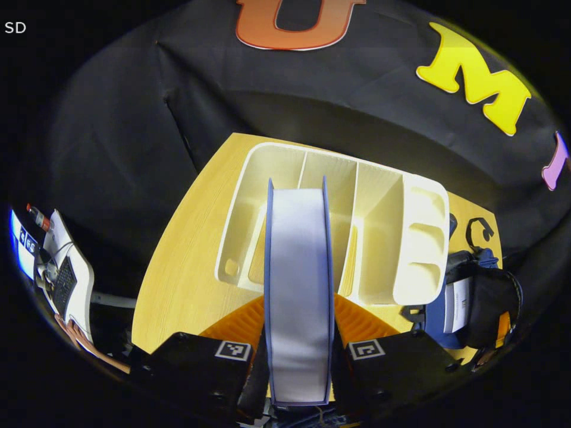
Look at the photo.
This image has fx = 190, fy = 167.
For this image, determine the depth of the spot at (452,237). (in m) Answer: I'd say 0.402m.
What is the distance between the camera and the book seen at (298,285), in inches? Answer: I'd estimate 4.3in.
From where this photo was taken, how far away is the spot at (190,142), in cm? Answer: Estimated at 65.7cm.
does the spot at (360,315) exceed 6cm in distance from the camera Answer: Yes
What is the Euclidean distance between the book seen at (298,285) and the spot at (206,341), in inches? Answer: Approximately 2.6in.
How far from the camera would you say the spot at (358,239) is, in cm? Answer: I'd say 38.6cm.
